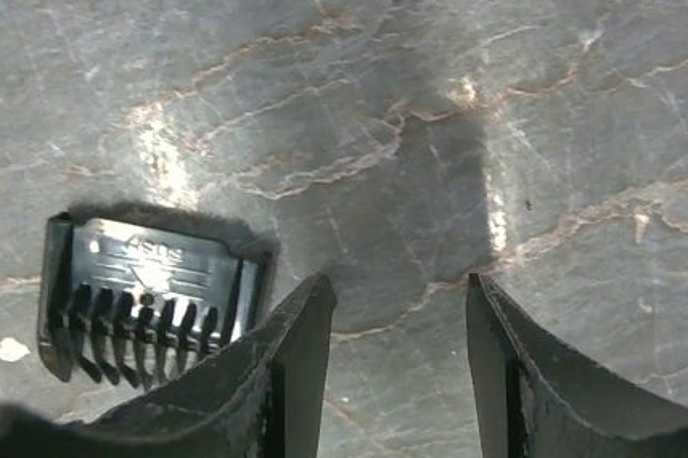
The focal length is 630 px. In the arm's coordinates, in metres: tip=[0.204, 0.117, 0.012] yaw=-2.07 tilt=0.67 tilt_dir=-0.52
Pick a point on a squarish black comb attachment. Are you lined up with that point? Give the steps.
Squarish black comb attachment: at (140, 301)
Spot straight below the gripper: (399, 283)
Error right in the picture ≈ -0.060 m
Error up in the picture ≈ -0.002 m
Picture right, in the arm's axes = (cos(yaw), sin(yaw)) = (cos(-2.07), sin(-2.07)) = (-0.479, -0.878)
Picture up, in the arm's axes = (-sin(yaw), cos(yaw)) = (0.878, -0.479)
Move = error right * picture right + error up * picture up = -0.060 * (-0.479, -0.878) + (-0.002) * (0.878, -0.479) = (0.027, 0.054) m
Goal = tip + move = (0.204, 0.117) + (0.027, 0.054) = (0.231, 0.171) m
Distance to move = sqrt(0.027^2 + 0.054^2) = 0.060 m
Lined up (within 0.02 m)? 0.060 >= 0.02, so no
